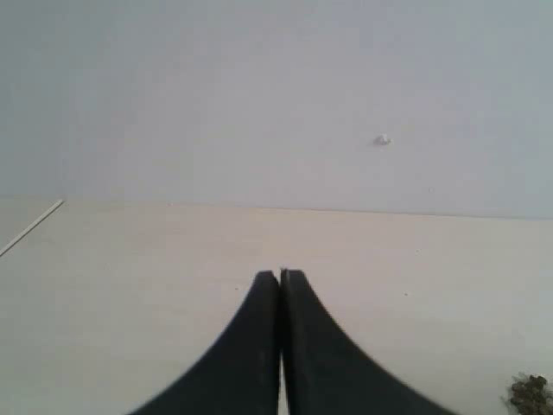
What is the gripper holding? The gripper doesn't appear to be holding anything.
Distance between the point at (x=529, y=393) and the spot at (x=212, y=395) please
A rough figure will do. 16 in.
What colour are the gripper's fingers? Black
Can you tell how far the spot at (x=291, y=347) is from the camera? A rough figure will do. 3 in.
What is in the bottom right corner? It is a small, dark, bumpy clump, cut off by the edge of the picture.
